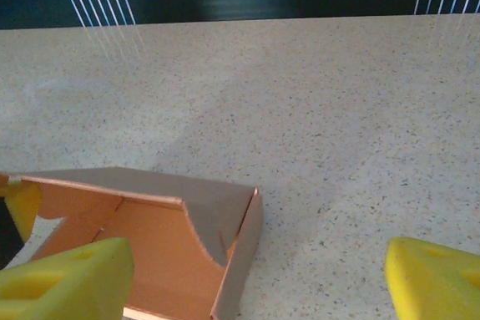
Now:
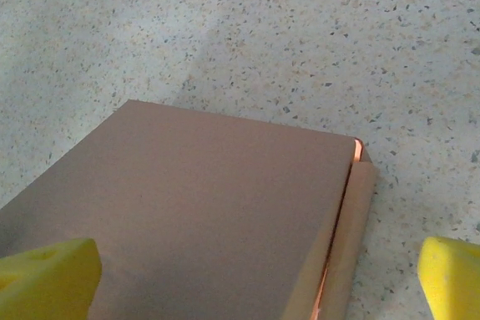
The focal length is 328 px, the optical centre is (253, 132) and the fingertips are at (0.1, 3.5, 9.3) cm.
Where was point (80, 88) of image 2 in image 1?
[60, 163]
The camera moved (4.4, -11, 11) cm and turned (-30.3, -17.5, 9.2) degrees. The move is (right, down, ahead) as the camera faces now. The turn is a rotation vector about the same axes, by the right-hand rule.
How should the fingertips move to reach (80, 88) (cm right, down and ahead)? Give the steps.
Match in image 1: (60, 163)
Lens distortion: small
Corrected for the turn = (60, 163) rotated by (30.3, 17.5, -9.2) degrees = (163, 9)
Shift in x = 163 - 80 = 83 px
Pixels from centre = 163 - 253 = -90 px
Depth = (focal length × move right - pixels from centre × move ahead) / shift = (328 × 4.4 - (-90) × 11) / 83 = (1443.2 - (-990)) / 83 = 2433.2 / 83 = 29.3 cm
Right of the camera ≈ -15.6 cm
Down from the camera ≈ -4.0 cm
Offset = (right, down, depth) - fingertips = (-15.6, -4.0, 29.3) - (0.1, 3.5, 9.3) = (-15.7, -7.5, 20.0) cm
Between the fingers? no
